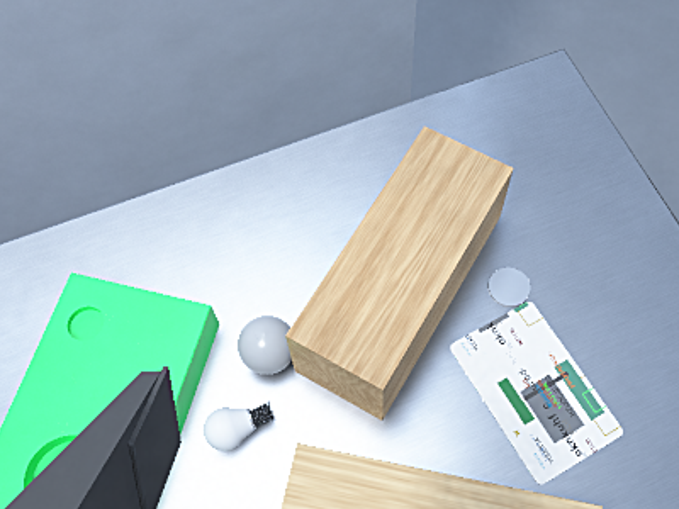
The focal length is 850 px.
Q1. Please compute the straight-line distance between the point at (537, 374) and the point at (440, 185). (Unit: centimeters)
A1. 11.3

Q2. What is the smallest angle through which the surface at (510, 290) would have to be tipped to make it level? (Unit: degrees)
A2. 0

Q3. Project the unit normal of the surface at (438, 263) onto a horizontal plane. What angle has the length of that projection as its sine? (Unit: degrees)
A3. 0

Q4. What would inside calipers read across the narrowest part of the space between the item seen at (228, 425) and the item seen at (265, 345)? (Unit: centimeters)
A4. 1.3

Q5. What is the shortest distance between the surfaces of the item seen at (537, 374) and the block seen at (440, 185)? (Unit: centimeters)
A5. 1.2

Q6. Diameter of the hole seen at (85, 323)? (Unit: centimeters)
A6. 1.9

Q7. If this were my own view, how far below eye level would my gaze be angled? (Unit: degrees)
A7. 64

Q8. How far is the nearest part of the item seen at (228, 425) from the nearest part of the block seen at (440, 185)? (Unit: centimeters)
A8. 2.2

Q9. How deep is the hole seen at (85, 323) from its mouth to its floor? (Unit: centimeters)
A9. 0.4

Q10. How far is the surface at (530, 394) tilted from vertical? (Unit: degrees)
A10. 90

